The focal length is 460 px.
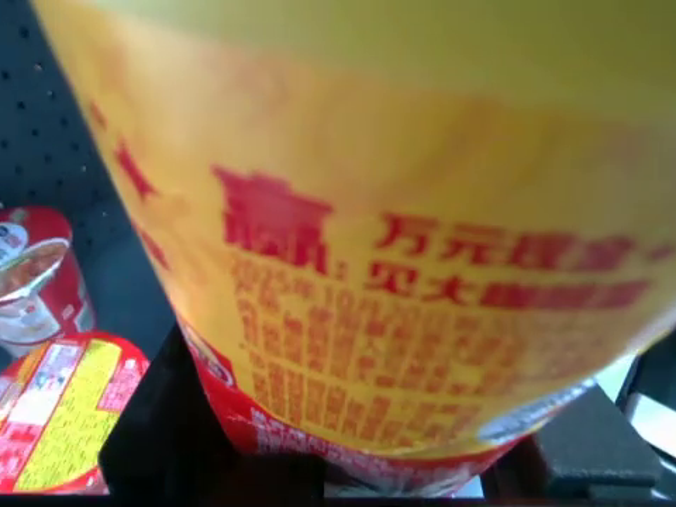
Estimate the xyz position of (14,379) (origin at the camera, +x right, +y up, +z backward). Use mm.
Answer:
(-118, -46, -158)

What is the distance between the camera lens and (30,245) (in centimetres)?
23.9

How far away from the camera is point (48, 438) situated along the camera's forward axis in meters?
0.143

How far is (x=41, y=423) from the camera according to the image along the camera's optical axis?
0.477ft

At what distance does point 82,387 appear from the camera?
0.156 metres

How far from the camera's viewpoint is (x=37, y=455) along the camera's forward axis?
13.9 centimetres

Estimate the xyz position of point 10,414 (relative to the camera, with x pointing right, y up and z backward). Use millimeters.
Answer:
(-111, -55, -146)

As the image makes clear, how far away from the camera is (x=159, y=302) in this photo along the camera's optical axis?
39.5 cm

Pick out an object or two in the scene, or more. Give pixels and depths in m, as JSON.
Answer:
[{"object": "yellow-lidded cup", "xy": [58, 414], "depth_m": 0.148}]

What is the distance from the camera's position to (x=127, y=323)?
1.220 ft

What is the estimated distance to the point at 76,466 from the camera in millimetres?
140
